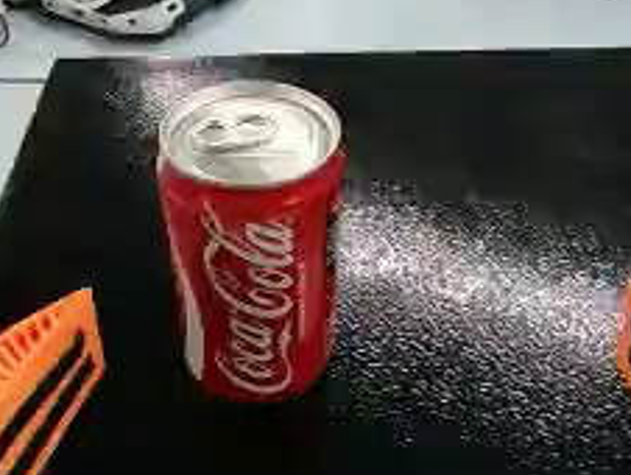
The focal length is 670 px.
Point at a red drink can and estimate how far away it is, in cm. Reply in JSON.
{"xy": [249, 252], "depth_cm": 20.7}
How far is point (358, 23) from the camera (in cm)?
231.5
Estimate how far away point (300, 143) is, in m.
0.209
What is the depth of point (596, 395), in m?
0.258
